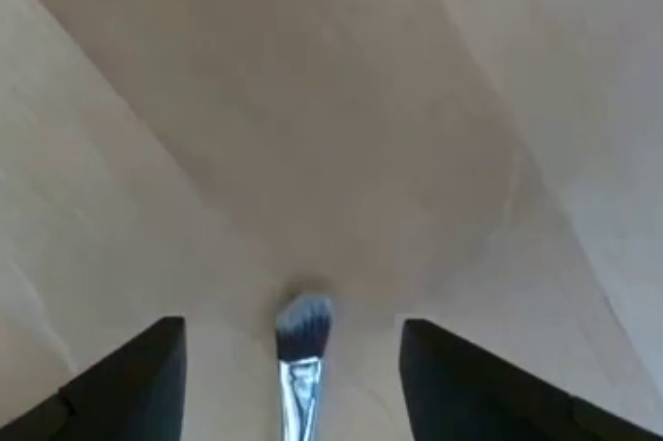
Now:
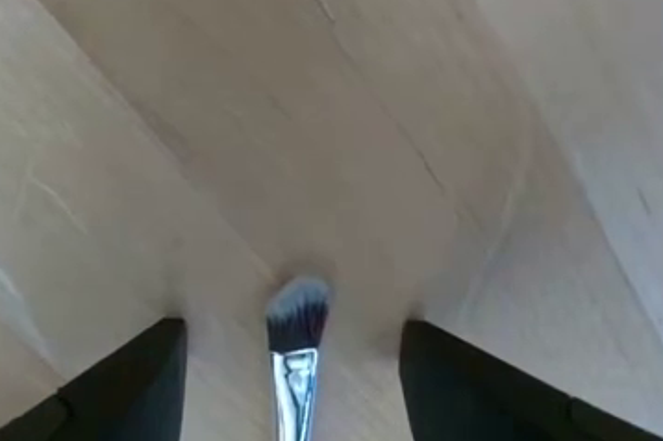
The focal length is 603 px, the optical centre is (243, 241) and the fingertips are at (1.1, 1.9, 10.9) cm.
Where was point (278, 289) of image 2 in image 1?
[287, 304]
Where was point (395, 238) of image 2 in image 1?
[392, 257]
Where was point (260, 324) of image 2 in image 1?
[269, 335]
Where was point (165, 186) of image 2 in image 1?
[183, 207]
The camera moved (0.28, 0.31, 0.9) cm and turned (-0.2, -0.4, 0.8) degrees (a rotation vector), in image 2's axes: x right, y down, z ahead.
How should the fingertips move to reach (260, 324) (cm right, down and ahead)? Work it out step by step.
Match in image 1: (269, 335)
Lens distortion: small, but the shift is too small to rely on once the turn is undone
Depth by eye ≈ 10.8 cm
Right of the camera = (x - centre x) · depth / focal length = (260 - 243) · 10.8 / 603 = 0.3 cm
Down from the camera = (y - centre y) · depth / focal length = (324 - 241) · 10.8 / 603 = 1.5 cm
Offset = (right, down, depth) - fingertips = (0.3, 1.5, 10.8) - (1.1, 1.9, 10.9) = (-0.8, -0.4, -0.1) cm
Between the fingers? yes
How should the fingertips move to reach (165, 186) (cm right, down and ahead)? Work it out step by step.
Match in image 1: (183, 207)
Lens distortion: small
With the camera's turn undone = (183, 207) rotated by (0.2, 0.4, -0.8) degrees = (187, 206)
Parallax in x = 187 - 165 = 22 px
Pixels from centre = 187 - 243 = -56 px
Depth = (focal length · move right - pixels from centre · move ahead) / parallax = (603 · 0.28 - (-56) · 0.9) / 22 = (168.84 - (-50.4)) / 22 = 219.24 / 22 = 10.0 cm
Right of the camera = (x - centre x) · depth / focal length = (165 - 243) · 10.0 / 603 = -1.3 cm
Down from the camera = (y - centre y) · depth / focal length = (186 - 241) · 10.0 / 603 = -0.9 cm
Offset = (right, down, depth) - fingertips = (-1.3, -0.9, 10.0) - (1.1, 1.9, 10.9) = (-2.4, -2.8, -0.9) cm
Between the fingers? no
